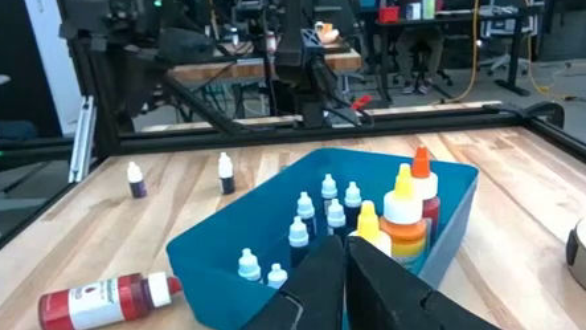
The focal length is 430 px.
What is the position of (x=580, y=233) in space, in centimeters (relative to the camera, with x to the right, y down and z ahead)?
(24.4, 5.8, 35.5)

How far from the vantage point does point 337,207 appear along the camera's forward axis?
0.43 metres

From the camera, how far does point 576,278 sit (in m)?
0.35

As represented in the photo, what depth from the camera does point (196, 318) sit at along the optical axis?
34.7 cm

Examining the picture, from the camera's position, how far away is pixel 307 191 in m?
0.48

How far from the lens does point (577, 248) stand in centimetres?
34.9

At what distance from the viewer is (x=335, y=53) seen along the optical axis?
1690mm

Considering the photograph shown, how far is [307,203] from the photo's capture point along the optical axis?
440 mm

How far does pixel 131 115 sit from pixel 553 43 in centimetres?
484.2

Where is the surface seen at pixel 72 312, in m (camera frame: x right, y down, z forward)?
(-0.168, 0.112, 0.330)

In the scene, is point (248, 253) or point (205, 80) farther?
point (205, 80)

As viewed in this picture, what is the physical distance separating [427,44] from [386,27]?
1.355 ft

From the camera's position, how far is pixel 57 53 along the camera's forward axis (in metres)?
3.37

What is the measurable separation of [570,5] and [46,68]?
465.6 cm

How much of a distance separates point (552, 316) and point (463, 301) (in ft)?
0.21

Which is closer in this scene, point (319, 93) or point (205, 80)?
point (319, 93)

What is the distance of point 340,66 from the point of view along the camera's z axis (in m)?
1.57

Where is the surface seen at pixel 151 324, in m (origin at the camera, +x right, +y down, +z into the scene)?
(-0.113, 0.127, 0.347)

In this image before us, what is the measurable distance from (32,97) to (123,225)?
3.33 m

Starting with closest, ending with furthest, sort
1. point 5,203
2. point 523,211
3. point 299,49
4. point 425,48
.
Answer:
point 523,211 → point 299,49 → point 5,203 → point 425,48

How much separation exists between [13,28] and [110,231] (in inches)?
131.02

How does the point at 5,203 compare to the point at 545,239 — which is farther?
the point at 5,203

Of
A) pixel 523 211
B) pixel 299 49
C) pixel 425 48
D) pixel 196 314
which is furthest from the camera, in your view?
pixel 425 48
